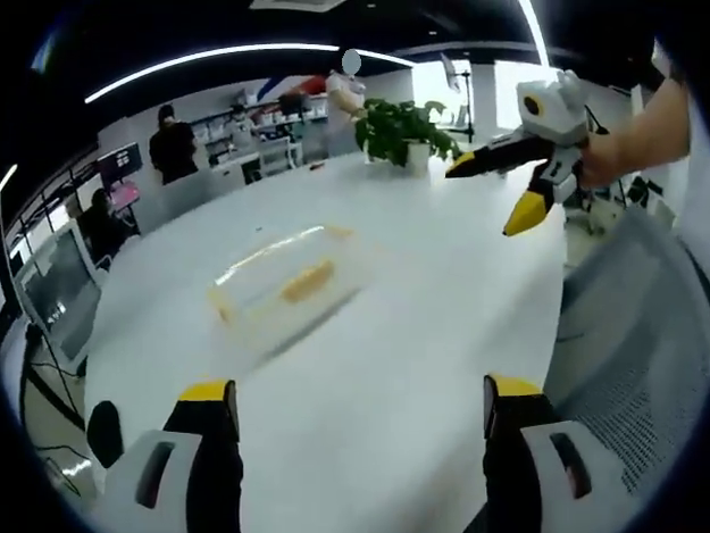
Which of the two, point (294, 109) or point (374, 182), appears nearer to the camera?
point (374, 182)

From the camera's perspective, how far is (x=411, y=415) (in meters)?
0.17

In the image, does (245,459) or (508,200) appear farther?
(508,200)

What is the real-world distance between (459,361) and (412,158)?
0.70m

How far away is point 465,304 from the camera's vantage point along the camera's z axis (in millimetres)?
272

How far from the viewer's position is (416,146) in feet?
2.32

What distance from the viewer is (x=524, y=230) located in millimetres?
170

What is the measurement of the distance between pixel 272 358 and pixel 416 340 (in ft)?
0.52

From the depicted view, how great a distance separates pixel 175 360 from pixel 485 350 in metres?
0.38

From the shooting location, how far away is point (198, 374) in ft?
0.72

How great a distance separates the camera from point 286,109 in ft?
10.71

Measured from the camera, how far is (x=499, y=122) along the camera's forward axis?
3.72 meters

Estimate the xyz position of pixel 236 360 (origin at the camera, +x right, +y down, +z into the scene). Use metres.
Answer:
(-0.136, 0.107, 0.237)

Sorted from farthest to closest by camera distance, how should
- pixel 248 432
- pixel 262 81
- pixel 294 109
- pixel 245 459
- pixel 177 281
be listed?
pixel 262 81, pixel 294 109, pixel 177 281, pixel 248 432, pixel 245 459

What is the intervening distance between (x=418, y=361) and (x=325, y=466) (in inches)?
5.23

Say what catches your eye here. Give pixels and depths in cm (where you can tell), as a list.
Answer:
- clear plastic food container [284,286]
- white table [445,314]: 26.4 cm
- potted plant [398,123]: 65.8 cm

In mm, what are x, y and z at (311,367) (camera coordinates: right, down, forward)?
(-44, 102, 227)

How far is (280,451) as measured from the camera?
0.501 ft
